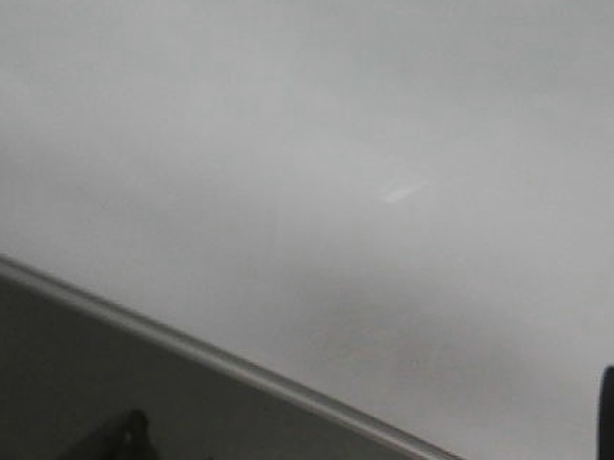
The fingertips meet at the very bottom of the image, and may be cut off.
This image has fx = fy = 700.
Tell me the sideways offset of the whiteboard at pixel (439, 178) relative to the end effector. Use metres. Roughly 0.025m to the right.
Quick check: fingertips to the whiteboard, along the approach axis, how far (metres)? Approx. 0.196m.
